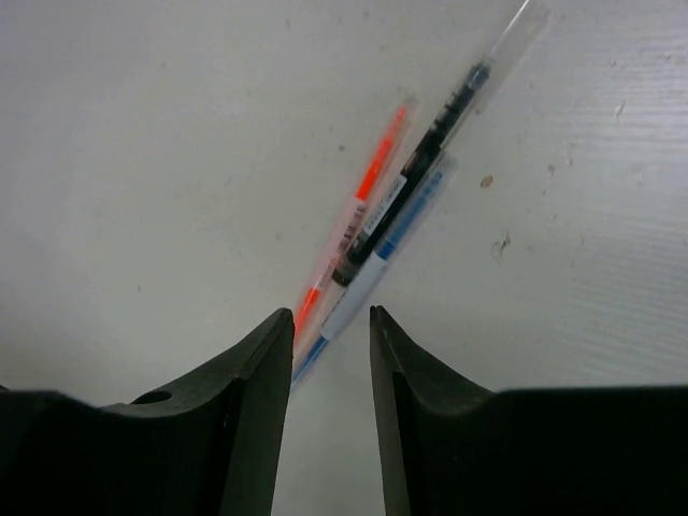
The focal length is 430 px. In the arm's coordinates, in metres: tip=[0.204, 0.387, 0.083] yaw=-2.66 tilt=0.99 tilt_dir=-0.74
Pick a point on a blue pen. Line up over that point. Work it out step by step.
Blue pen: pixel (371, 273)
Going straight down, the gripper lands at: (389, 305)
Error right in the picture ≈ -0.008 m
Error up in the picture ≈ 0.015 m
Picture right, in the arm's axes = (cos(yaw), sin(yaw)) = (cos(-2.66), sin(-2.66)) = (-0.886, -0.463)
Picture up, in the arm's axes = (-sin(yaw), cos(yaw)) = (0.463, -0.886)
Move = error right × picture right + error up × picture up = -0.008 × (-0.886, -0.463) + 0.015 × (0.463, -0.886) = (0.014, -0.010) m
New position = tip + move = (0.204, 0.387) + (0.014, -0.010) = (0.218, 0.377) m
Distance to move = √(0.014² + (-0.010)²) = 0.017 m
Lined up already (within 0.02 m)? 0.017 < 0.02, so yes
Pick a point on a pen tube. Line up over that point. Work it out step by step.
Pen tube: pixel (521, 29)
Going straight down, the gripper lands at: (389, 305)
Error right in the picture ≈ 0.061 m
Error up in the picture ≈ 0.112 m
Picture right, in the arm's axes = (cos(yaw), sin(yaw)) = (cos(-2.66), sin(-2.66)) = (-0.886, -0.463)
Picture up, in the arm's axes = (-sin(yaw), cos(yaw)) = (0.463, -0.886)
Move = error right × picture right + error up × picture up = 0.061 × (-0.886, -0.463) + 0.112 × (0.463, -0.886) = (-0.002, -0.127) m
New position = tip + move = (0.204, 0.387) + (-0.002, -0.127) = (0.202, 0.260) m
Distance to move = √((-0.002)² + (-0.127)²) = 0.127 m
Lined up already (within 0.02 m)? 0.127 ≥ 0.02, so no
